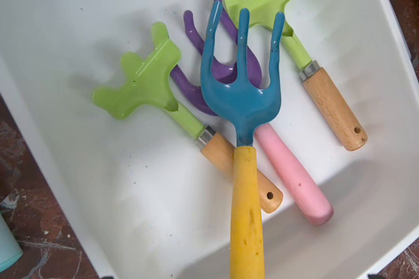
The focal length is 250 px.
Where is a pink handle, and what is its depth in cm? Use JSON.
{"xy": [290, 176], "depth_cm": 21.8}
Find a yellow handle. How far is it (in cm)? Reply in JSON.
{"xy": [244, 196], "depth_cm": 18.3}
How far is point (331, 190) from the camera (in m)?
0.249
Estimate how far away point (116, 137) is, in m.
0.202
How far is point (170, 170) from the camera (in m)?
0.212
